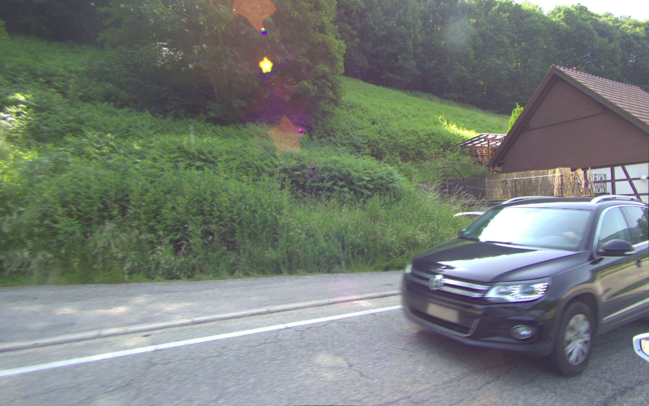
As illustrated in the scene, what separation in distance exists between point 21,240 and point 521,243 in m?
8.65

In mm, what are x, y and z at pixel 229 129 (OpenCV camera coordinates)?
(-4186, -3119, 14227)

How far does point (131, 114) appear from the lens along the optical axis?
13989mm

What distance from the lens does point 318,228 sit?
8.28 metres

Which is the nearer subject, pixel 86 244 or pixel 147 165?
pixel 86 244

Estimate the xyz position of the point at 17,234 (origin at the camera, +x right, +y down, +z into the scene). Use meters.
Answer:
(-5.97, 0.54, 6.43)

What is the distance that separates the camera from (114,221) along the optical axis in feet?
22.8

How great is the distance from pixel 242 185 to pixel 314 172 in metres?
3.05

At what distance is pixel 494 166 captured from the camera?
2423 centimetres

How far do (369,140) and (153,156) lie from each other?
1228cm

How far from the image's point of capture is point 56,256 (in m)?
6.52

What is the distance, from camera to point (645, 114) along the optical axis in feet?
48.5

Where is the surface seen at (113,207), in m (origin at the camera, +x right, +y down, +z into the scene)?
(-4.59, 0.04, 7.15)

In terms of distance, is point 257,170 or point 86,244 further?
point 257,170

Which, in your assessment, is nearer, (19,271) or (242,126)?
(19,271)

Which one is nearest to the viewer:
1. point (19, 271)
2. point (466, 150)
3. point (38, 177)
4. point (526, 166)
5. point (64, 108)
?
point (19, 271)

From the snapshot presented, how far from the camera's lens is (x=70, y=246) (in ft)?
21.5

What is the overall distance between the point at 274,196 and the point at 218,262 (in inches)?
92.9

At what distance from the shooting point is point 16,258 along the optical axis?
20.6 feet

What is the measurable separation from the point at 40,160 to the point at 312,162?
7.10 metres

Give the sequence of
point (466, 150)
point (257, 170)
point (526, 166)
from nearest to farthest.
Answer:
point (257, 170) < point (526, 166) < point (466, 150)

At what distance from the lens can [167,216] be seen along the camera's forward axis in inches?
284

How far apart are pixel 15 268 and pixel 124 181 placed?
2467 millimetres
